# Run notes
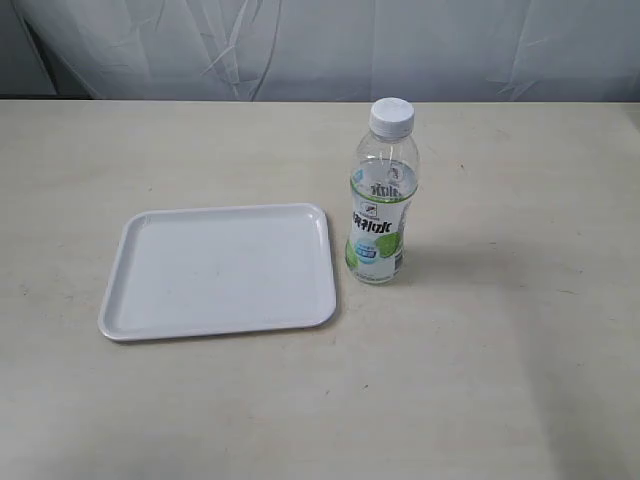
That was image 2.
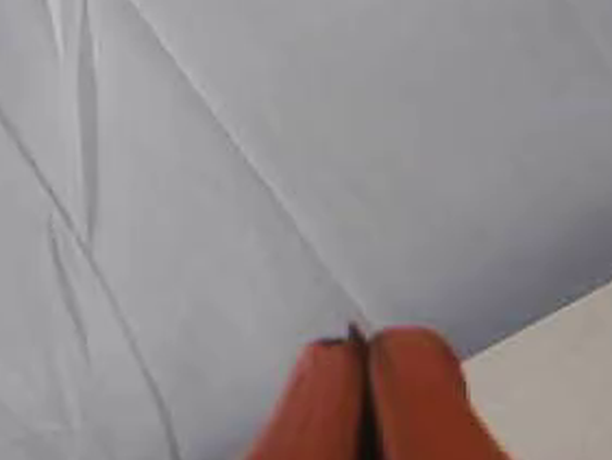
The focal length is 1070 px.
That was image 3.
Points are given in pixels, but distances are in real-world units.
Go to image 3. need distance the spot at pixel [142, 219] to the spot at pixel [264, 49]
15.9 centimeters
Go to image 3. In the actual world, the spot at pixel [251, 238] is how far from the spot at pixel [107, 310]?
12.6 centimeters
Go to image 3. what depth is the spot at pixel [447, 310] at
79.2 centimeters
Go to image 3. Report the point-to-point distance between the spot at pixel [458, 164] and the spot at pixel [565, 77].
9.5 centimeters
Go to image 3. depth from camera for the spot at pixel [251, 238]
78.7 centimeters
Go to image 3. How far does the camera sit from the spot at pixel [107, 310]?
82.3 centimeters
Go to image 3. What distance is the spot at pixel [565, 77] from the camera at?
71.3 centimeters
